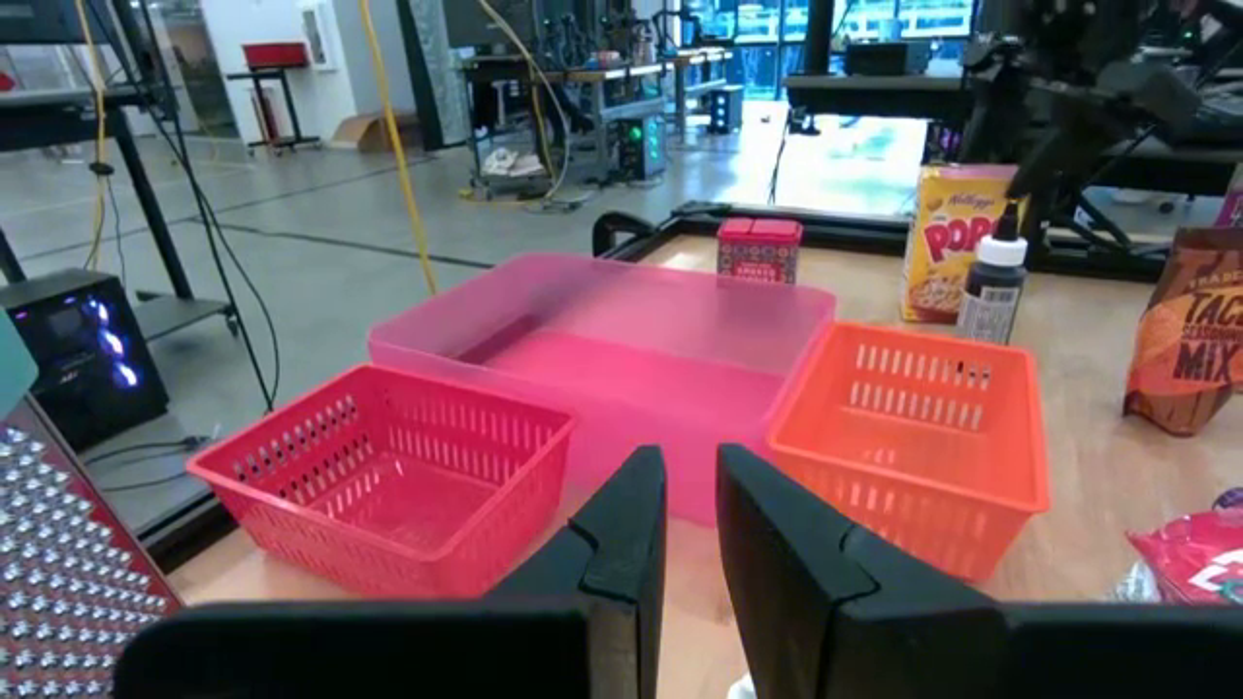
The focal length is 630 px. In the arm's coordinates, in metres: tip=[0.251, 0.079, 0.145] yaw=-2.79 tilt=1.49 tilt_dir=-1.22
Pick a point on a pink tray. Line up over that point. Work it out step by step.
Pink tray: pixel (622, 350)
Where the gripper would land: below the picture
Error right in the picture ≈ -0.018 m
Error up in the picture ≈ 0.369 m
Picture right, in the arm's axes = (cos(yaw), sin(yaw)) = (cos(-2.79), sin(-2.79)) = (-0.939, -0.344)
Picture up, in the arm's axes = (-sin(yaw), cos(yaw)) = (0.344, -0.939)
Move = error right × picture right + error up × picture up = -0.018 × (-0.939, -0.344) + 0.369 × (0.344, -0.939) = (0.144, -0.340) m
New position = tip + move = (0.251, 0.079) + (0.144, -0.340) = (0.395, -0.261) m
Length of the move = √(0.144² + (-0.340)²) = 0.369 m
Lined up before moving (within 0.02 m)? 0.369 ≥ 0.02, so no
